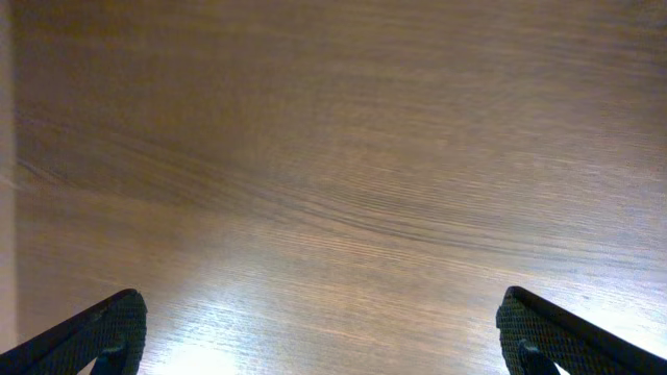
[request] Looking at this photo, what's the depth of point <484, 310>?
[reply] 12.2 inches
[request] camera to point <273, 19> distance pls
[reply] 11.8 inches
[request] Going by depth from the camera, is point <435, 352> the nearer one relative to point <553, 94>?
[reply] no
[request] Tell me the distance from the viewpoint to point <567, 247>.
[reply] 11.4 inches
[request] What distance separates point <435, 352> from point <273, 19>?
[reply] 13.5 inches
